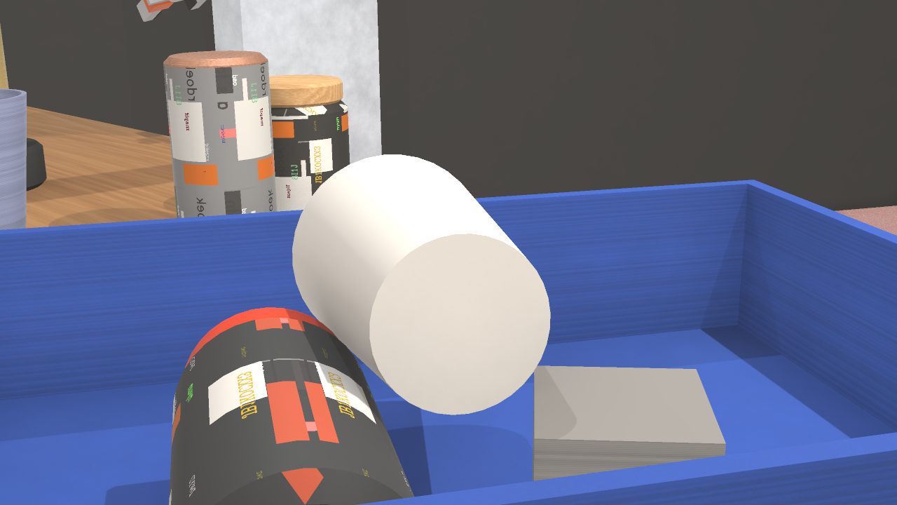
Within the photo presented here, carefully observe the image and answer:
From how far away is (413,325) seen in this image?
290 mm

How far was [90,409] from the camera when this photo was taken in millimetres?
415

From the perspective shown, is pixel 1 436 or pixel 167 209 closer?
pixel 1 436

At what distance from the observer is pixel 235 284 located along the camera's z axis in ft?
1.431

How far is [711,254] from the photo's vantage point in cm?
48.8

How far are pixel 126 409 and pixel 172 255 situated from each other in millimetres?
66

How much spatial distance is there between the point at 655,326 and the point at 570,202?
0.080 metres

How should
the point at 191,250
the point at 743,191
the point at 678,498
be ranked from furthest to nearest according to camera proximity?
1. the point at 743,191
2. the point at 191,250
3. the point at 678,498

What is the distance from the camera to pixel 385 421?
402 mm

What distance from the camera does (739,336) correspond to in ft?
1.601

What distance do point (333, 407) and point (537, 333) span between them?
0.067 m

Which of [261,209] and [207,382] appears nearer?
[207,382]

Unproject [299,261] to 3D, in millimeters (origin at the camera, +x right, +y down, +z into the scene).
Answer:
(-55, 4, 375)

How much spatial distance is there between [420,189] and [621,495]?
0.502 ft

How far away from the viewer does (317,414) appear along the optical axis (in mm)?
262

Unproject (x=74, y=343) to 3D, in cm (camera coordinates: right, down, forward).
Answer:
(-15.8, 3.8, 42.6)

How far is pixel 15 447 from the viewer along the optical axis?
1.259 ft
